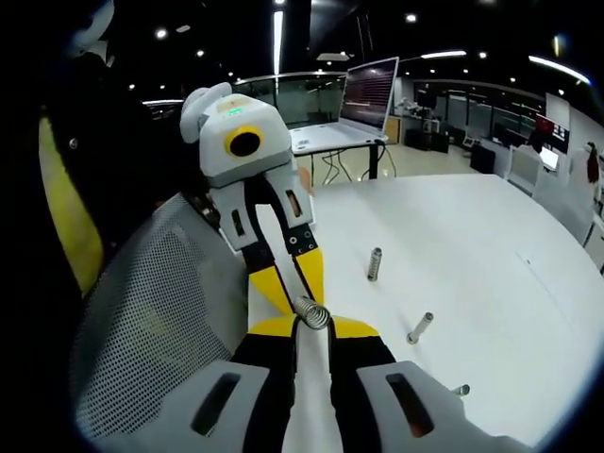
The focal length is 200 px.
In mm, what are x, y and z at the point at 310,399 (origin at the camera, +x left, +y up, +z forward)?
(0, -183, 159)

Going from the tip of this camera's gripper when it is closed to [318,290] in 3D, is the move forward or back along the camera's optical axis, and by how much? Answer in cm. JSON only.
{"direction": "forward", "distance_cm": 2.3}

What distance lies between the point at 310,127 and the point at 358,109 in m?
0.204

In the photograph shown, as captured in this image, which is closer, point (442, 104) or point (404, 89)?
point (442, 104)

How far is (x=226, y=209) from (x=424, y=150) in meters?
5.085

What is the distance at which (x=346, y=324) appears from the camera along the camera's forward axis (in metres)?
0.097

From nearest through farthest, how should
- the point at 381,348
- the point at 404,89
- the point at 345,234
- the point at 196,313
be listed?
the point at 381,348 < the point at 196,313 < the point at 345,234 < the point at 404,89

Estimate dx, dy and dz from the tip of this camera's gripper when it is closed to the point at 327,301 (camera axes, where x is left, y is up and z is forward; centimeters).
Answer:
(-2.2, -3.9, 14.5)

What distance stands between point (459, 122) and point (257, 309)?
225.39 inches

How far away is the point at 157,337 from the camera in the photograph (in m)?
0.132

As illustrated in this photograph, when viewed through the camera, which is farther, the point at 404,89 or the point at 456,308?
the point at 404,89

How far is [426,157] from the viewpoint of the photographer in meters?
3.571

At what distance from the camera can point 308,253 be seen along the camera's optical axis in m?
0.154

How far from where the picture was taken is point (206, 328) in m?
0.200

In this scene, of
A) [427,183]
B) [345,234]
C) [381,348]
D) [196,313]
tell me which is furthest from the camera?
[427,183]

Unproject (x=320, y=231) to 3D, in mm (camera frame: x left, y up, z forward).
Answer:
(-22, -3, 408)

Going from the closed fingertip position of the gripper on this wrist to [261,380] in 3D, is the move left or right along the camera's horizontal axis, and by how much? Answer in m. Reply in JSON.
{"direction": "left", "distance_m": 0.020}

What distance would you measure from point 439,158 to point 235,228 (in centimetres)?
482.7

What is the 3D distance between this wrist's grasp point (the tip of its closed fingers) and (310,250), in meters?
0.055

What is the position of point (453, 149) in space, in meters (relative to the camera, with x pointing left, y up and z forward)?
(-3.745, 2.108, 3.904)

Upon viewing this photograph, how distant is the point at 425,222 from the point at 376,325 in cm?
28.8

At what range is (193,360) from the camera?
0.156 meters

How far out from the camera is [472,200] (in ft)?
1.567

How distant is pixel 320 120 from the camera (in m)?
5.127

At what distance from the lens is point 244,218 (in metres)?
0.159

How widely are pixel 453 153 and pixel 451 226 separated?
17.624 ft

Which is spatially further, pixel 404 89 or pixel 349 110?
pixel 404 89
